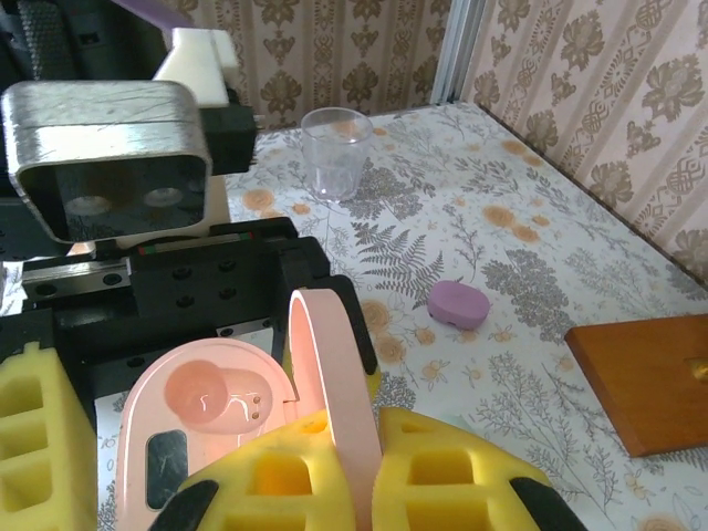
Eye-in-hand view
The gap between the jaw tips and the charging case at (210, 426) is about 38 millimetres.
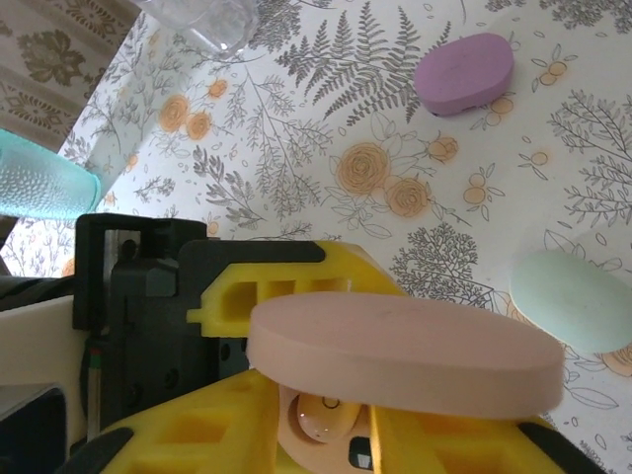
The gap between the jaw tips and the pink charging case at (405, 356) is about 41 millimetres.
